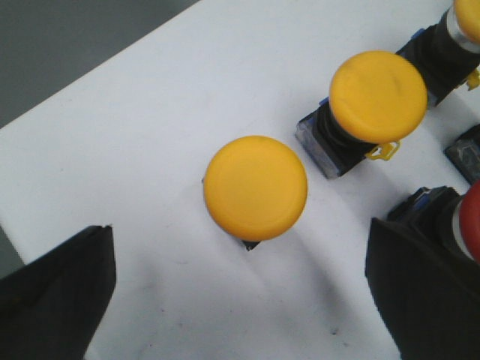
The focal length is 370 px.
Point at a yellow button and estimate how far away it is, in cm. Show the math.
Pixel: (256, 188)
Edge pixels: (216, 153), (295, 222)
Size in the image = sqrt((295 - 216)**2 + (222 - 153)**2) = 105 px
Actual size ~ 3.8 cm
Distance from the camera = focal length * actual size / size in the image = 370 * 3.8 / 105 = 13.4 cm
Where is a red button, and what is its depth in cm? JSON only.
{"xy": [469, 229], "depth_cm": 13.1}
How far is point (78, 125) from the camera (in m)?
0.21
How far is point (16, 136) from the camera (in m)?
0.21
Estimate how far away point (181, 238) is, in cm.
19.7
